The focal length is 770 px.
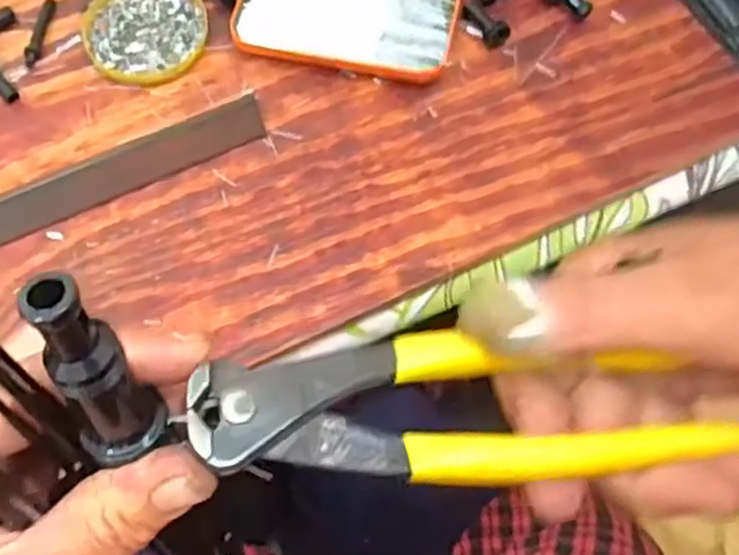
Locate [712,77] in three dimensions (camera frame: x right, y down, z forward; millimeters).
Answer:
(222, -132, 528)

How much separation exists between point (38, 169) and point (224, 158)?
0.398 feet

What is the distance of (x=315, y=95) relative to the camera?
1.660ft

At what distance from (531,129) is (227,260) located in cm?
21.2

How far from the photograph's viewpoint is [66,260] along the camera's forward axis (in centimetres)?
45.0

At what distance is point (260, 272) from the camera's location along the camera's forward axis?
1.496 ft

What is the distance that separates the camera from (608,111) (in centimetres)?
51.6

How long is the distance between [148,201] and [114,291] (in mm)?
62

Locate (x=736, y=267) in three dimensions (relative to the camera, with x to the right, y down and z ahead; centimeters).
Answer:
(10.1, -0.3, 22.7)

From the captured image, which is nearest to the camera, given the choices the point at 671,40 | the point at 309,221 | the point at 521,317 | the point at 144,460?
the point at 144,460

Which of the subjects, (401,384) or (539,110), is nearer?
(401,384)

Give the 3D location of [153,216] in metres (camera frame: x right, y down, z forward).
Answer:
(-0.134, -0.038, 0.465)

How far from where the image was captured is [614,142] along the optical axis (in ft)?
1.666

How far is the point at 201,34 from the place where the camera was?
0.517 meters

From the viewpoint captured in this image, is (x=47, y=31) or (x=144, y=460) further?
(x=47, y=31)

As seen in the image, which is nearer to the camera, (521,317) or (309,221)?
(521,317)

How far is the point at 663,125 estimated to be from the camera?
51.6 cm

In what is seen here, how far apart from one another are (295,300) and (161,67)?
192 millimetres

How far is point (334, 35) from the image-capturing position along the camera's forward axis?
513 mm

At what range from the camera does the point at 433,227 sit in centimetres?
47.5

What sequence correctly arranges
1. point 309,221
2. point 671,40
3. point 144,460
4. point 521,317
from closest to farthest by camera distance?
1. point 144,460
2. point 521,317
3. point 309,221
4. point 671,40

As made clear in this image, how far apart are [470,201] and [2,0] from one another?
358mm

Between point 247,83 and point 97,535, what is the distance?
0.367 m
